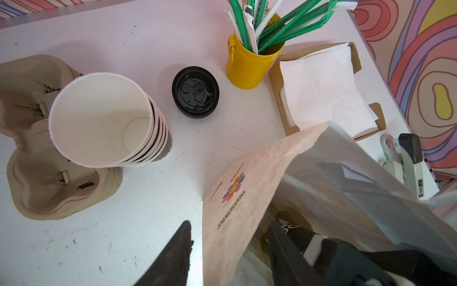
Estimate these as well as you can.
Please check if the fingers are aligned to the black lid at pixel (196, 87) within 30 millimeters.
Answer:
nope
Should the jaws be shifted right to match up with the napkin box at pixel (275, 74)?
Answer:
yep
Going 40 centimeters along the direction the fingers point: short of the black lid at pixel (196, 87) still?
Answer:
nope
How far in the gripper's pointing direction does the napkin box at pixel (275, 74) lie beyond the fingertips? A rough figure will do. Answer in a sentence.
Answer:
Along the gripper's pointing direction, the napkin box at pixel (275, 74) lies ahead of the fingertips by 33 centimeters.
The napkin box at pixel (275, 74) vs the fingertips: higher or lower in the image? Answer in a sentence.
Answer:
In the image, the napkin box at pixel (275, 74) appears higher than the fingertips.
